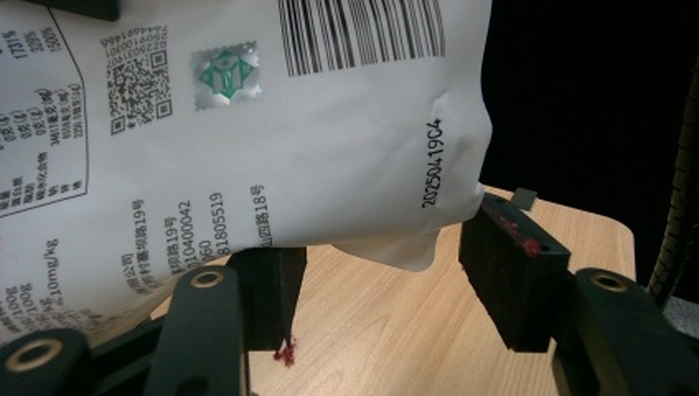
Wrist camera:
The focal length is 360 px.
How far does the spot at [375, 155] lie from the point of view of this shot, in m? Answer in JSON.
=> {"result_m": 0.061}
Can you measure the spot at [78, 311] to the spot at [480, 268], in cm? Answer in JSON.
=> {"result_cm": 8.2}
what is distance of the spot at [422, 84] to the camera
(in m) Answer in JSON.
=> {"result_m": 0.061}
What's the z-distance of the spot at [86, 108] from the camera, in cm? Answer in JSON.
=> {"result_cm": 6.3}
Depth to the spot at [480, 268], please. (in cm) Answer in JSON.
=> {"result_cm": 8.6}
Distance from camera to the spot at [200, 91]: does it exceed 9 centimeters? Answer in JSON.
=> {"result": false}
